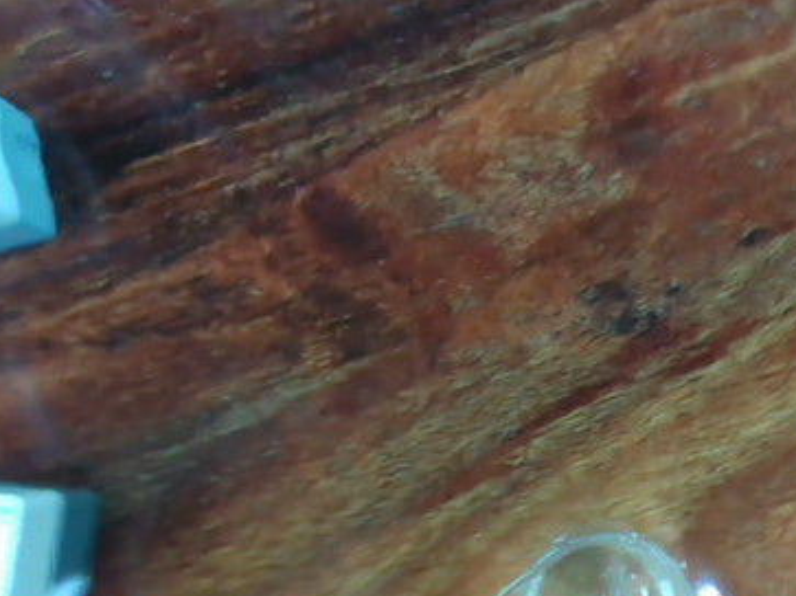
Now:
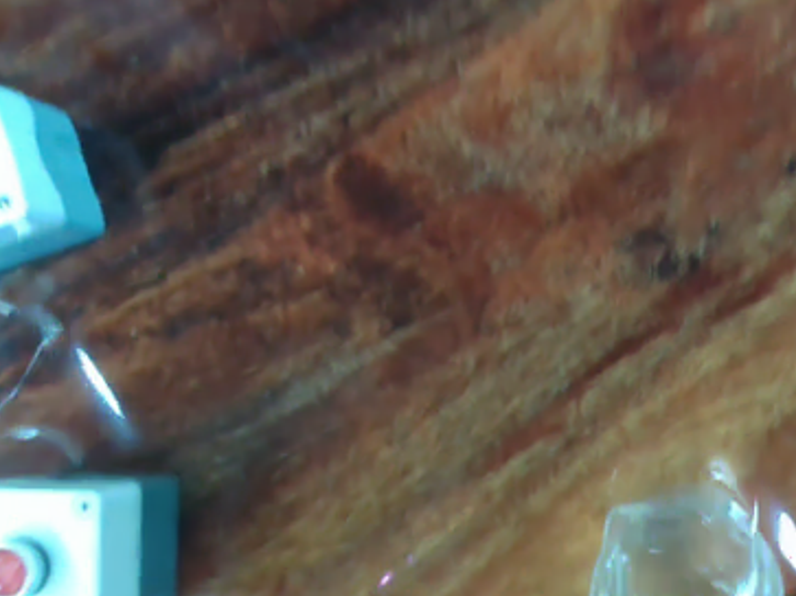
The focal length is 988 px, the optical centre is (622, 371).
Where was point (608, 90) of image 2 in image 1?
[582, 151]
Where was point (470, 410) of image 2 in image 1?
[416, 447]
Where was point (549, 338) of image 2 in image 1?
[504, 381]
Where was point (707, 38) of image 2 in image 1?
[679, 114]
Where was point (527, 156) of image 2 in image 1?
[498, 204]
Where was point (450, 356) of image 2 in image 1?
[401, 391]
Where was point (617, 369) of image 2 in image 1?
[568, 416]
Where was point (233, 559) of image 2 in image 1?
[149, 585]
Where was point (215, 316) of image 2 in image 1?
[161, 331]
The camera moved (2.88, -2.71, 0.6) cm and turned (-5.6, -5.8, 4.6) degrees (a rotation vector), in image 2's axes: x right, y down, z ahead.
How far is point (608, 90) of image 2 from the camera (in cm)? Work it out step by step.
In image 1: (582, 151)
Lens distortion: small
With the camera's turn undone = (582, 151) rotated by (5.6, 5.8, -4.6) degrees = (660, 47)
Shift in x = 660 - 608 = 52 px
Pixels from centre = 660 - 622 = 38 px
Depth = (focal length * move right - pixels from centre * move ahead) / shift = (988 * 2.88 - 38 * 0.6) / 52 = (2845.44 - 22.8) / 52 = 2822.64 / 52 = 54.3 cm
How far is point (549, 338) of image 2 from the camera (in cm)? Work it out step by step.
In image 1: (504, 381)
Lens distortion: small
With the camera's turn undone = (504, 381) rotated by (5.6, 5.8, -4.6) degrees = (602, 290)
Shift in x = 602 - 549 = 53 px
Pixels from centre = 602 - 622 = -20 px
Depth = (focal length * move right - pixels from centre * move ahead) / shift = (988 * 2.88 - (-20) * 0.6) / 53 = (2845.44 - (-12)) / 53 = 2857.44 / 53 = 53.9 cm
